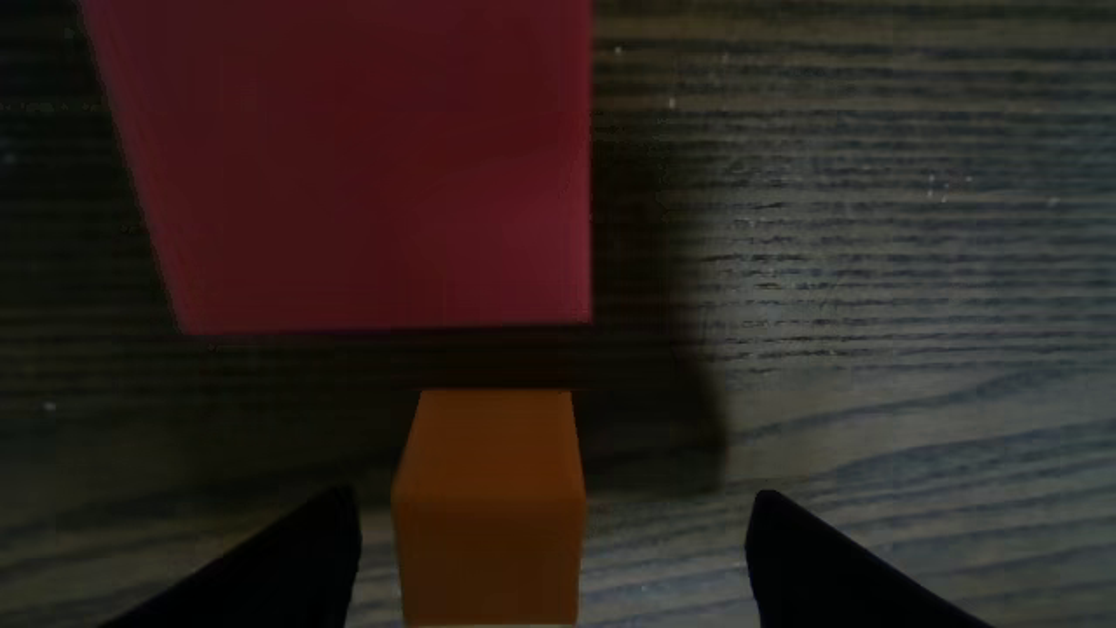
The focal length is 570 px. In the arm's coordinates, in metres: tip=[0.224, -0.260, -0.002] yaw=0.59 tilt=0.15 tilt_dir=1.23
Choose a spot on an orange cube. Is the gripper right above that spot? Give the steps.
Orange cube: at (489, 524)
Where the gripper would land: (546, 524)
Offset right in the picture ≈ -0.009 m
Offset up in the picture ≈ 0.018 m
Picture right, in the arm's axes = (cos(yaw), sin(yaw)) = (cos(0.59), sin(0.59)) = (0.831, 0.556)
Picture up, in the arm's axes = (-sin(yaw), cos(yaw)) = (-0.556, 0.831)
Move = offset right · picture right + offset up · picture up = -0.009 · (0.831, 0.556) + 0.018 · (-0.556, 0.831) = (-0.017, 0.010) m
New position = tip + move = (0.224, -0.260) + (-0.017, 0.010) = (0.207, -0.250) m
Length of the move = √((-0.017)² + 0.010²) = 0.01972 m
Lined up (within 0.02 m)? 0.01972 < 0.02, so yes
